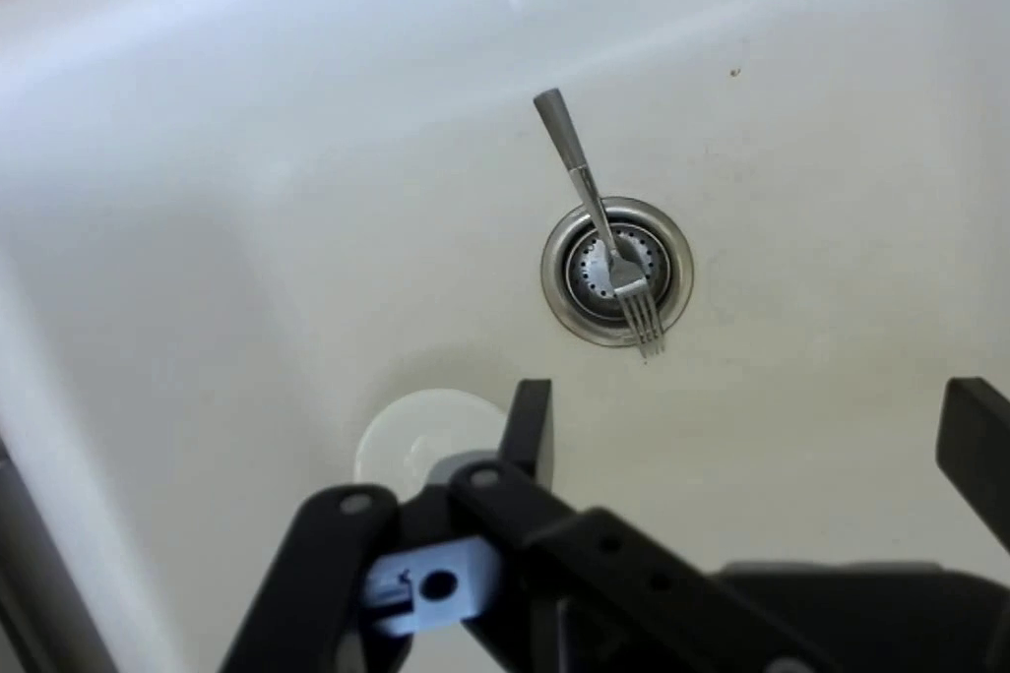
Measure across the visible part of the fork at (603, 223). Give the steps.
True span ≈ 20.7 cm
Endpoints: (546, 90), (659, 353)
Span in pixels = √((659 − 546)² + (353 − 90)²) = 286 px
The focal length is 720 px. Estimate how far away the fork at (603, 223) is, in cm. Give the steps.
Depth = focal length × true span ÷ span in pixels = 720 × 20.7 ÷ 286 = 52.1 cm
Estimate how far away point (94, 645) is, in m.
0.413
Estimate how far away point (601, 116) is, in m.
0.510
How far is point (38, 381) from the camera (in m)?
0.380
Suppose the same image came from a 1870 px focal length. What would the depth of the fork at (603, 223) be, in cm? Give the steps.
Depth = focal length × true span ÷ span in pixels = 1870 × 20.7 ÷ 286 = 135.3 cm
